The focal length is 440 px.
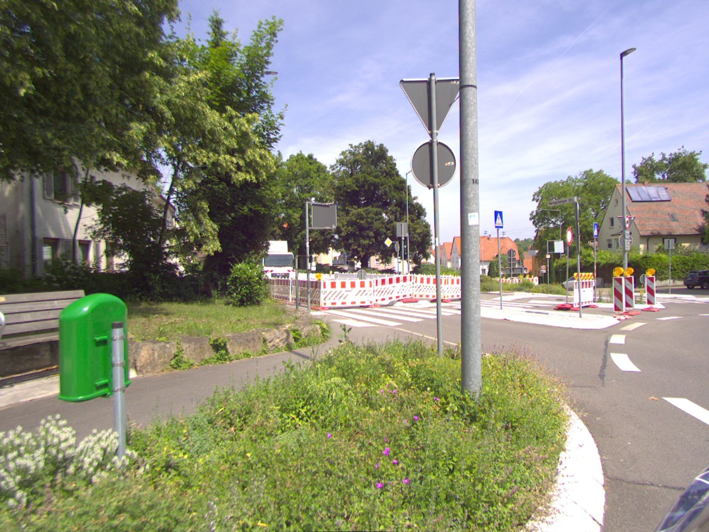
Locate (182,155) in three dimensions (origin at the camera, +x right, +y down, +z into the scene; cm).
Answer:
(-394, -244, 1008)

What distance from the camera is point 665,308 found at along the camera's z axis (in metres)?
16.3

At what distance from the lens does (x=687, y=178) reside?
61.7 metres

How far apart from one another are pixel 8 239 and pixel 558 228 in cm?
6110

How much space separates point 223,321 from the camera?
8.58 metres

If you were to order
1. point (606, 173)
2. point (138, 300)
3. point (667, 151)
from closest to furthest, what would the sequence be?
1. point (138, 300)
2. point (606, 173)
3. point (667, 151)

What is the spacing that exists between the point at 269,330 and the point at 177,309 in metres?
3.28

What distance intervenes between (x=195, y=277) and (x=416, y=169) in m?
8.68

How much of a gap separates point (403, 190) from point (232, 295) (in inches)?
1346

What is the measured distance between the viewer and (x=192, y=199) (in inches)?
421

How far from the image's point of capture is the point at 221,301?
38.8 feet

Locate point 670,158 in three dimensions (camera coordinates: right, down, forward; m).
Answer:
(48.26, -15.84, 66.90)

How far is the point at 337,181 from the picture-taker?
139 ft

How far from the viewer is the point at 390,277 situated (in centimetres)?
1757

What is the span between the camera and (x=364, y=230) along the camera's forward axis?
133 ft

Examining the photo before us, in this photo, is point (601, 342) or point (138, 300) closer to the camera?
point (601, 342)

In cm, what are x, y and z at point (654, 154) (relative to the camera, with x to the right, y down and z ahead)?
(4586, -1641, 6686)

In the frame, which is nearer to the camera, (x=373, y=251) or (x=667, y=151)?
(x=373, y=251)

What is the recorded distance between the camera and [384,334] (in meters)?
9.35

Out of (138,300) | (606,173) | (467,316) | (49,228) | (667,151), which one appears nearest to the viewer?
(138,300)

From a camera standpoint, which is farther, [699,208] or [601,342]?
[699,208]

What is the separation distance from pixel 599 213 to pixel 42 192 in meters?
67.3

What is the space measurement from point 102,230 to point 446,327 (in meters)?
9.30
